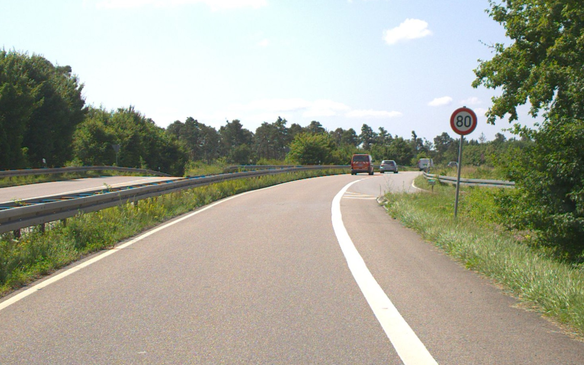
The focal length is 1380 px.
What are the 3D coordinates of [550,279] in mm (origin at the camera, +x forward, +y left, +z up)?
(15192, -2824, -1054)

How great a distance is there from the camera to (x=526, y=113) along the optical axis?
22.6 m

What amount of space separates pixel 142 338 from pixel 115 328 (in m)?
0.60

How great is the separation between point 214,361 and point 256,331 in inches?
70.9

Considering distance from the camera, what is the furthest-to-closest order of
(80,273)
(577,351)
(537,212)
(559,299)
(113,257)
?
(537,212) → (113,257) → (80,273) → (559,299) → (577,351)

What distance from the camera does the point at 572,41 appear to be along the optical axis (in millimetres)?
21145

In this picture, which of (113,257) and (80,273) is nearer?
(80,273)

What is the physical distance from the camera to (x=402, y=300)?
1483 centimetres

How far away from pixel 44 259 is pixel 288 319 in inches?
235

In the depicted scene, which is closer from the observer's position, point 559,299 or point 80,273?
point 559,299

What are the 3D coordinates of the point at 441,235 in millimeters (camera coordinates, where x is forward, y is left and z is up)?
(25950, -2788, -980)

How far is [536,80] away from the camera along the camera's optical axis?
73.0 feet

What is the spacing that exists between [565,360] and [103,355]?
11.6 feet

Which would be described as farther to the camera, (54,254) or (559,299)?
(54,254)

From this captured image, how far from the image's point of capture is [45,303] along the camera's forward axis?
1400cm

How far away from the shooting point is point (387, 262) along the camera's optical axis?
19999 millimetres

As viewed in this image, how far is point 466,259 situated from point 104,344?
10.9 metres

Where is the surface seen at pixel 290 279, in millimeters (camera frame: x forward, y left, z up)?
(17112, 20, -1195)

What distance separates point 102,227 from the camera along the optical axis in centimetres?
2275

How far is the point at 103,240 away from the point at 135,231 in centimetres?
317

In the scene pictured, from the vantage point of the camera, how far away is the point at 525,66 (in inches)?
879

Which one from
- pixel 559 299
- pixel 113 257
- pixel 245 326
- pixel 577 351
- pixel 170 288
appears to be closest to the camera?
pixel 577 351

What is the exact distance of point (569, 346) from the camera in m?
11.5
